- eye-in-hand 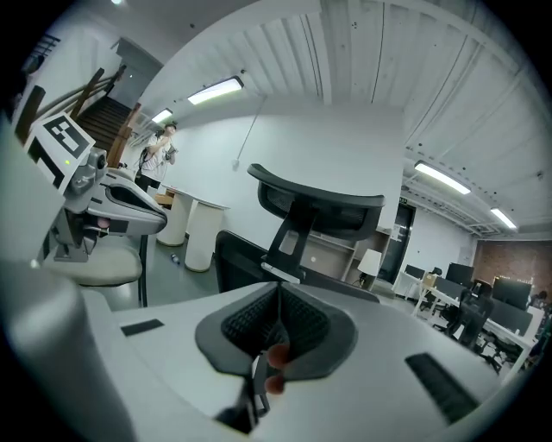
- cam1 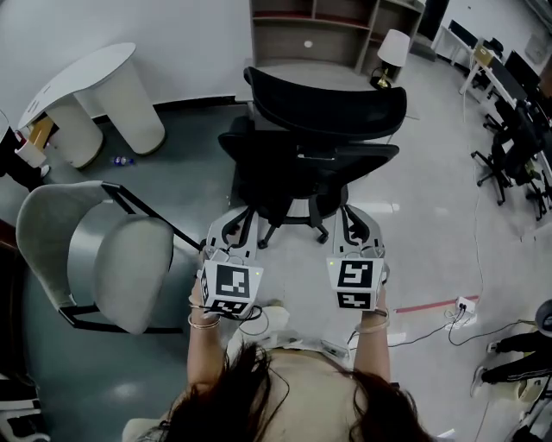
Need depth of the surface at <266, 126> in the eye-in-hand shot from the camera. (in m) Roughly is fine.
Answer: About 1.5 metres from the camera.
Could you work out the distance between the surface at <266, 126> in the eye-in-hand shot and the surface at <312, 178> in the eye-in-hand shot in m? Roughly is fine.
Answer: It's about 1.0 metres.
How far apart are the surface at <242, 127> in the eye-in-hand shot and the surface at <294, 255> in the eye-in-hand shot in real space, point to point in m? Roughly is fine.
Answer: That's roughly 2.1 metres.
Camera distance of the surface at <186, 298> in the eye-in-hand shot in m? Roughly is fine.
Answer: The depth is 0.8 metres.
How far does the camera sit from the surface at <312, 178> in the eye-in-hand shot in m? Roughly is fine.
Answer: Estimated at 1.3 metres.
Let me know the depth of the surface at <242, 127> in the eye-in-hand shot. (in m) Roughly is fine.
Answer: It's roughly 1.7 metres from the lens.
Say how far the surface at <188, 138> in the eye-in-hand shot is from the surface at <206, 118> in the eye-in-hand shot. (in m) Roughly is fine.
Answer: Estimated: 0.6 metres.
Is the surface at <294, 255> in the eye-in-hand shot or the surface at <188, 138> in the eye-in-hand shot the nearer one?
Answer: Looks like the surface at <294, 255> in the eye-in-hand shot.
